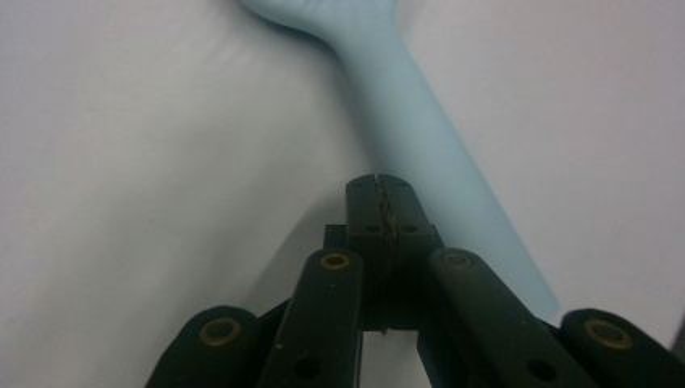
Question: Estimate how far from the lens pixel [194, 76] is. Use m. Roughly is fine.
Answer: ~0.13 metres.

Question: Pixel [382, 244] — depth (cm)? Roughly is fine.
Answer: ~7 centimetres.

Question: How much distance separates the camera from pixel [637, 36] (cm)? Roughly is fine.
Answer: ~14 centimetres.

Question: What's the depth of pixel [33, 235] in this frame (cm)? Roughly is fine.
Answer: ~11 centimetres.

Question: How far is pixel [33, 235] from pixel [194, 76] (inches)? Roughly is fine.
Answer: ~3 inches.

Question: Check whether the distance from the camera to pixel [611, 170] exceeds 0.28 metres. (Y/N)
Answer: N.

